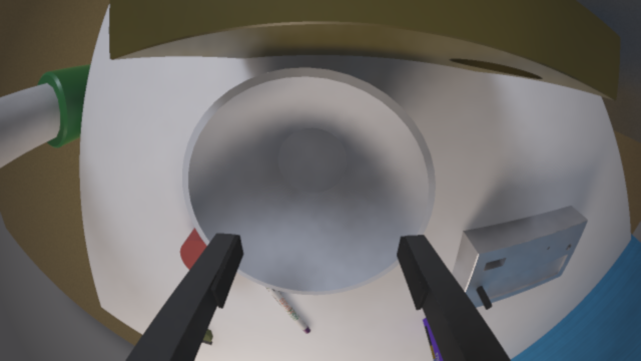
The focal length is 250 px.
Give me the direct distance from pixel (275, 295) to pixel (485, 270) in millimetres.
217 millimetres.

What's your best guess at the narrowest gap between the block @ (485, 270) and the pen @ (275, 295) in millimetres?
179 millimetres.

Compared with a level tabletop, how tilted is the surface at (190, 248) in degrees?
0°.

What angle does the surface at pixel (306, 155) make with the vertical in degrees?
90°.

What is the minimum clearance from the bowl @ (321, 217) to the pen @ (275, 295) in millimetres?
83 millimetres.

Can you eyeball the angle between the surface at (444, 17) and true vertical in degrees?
90°.

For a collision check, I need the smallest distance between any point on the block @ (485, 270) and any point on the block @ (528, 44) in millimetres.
148 millimetres.

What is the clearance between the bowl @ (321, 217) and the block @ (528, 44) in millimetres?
9 millimetres.

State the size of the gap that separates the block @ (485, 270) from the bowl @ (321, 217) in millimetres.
99 millimetres.

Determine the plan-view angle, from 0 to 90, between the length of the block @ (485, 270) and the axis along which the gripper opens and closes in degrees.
8°.

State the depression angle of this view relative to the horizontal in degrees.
64°.

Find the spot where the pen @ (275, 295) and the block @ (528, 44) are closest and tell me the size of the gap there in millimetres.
195 millimetres.

